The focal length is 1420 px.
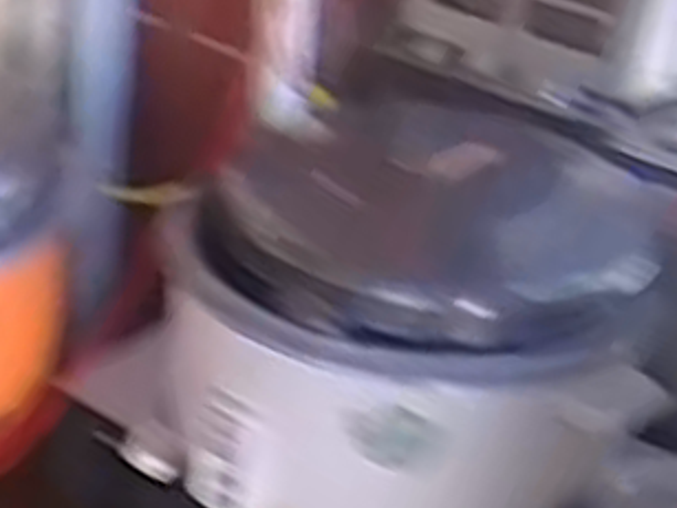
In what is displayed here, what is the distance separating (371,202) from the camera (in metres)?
1.332

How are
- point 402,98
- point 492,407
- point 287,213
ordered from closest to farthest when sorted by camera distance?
point 492,407 → point 287,213 → point 402,98

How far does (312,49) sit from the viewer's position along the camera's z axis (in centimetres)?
161.7

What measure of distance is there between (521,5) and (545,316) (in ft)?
1.612

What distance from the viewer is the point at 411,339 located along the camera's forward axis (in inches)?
47.59

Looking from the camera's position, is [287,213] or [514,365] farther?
[287,213]

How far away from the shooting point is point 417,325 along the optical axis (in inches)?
47.84

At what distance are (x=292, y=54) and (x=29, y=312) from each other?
494 mm

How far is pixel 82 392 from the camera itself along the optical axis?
148.9 centimetres

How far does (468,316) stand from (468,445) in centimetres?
10.9

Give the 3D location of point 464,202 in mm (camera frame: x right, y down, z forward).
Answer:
(116, -48, 1345)

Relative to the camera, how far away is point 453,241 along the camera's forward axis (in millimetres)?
1364

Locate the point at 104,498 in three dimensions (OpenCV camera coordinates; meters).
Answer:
(-0.221, 0.231, 1.330)

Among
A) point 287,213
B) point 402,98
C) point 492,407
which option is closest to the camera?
point 492,407

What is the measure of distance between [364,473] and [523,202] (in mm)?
303

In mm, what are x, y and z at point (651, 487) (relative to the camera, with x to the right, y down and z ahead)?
(295, 221, 1396)

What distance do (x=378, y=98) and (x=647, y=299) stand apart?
1.351ft

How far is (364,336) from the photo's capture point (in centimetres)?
119.5

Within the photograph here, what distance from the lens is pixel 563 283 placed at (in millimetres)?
1264

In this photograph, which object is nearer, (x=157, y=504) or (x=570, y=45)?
(x=157, y=504)

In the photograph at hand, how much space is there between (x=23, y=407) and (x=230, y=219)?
0.260 metres

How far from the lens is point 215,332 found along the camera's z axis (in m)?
1.238
